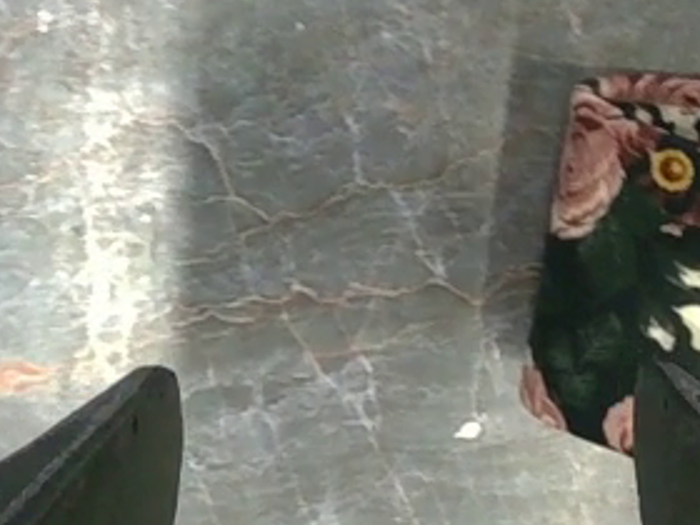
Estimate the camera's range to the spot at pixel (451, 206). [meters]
About 0.196 m
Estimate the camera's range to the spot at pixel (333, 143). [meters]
About 0.193 m
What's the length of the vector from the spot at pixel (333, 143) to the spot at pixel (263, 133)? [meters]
About 0.012 m
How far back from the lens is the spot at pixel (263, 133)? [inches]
About 7.6 in
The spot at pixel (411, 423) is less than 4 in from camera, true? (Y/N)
N
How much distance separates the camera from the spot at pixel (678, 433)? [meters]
About 0.120 m
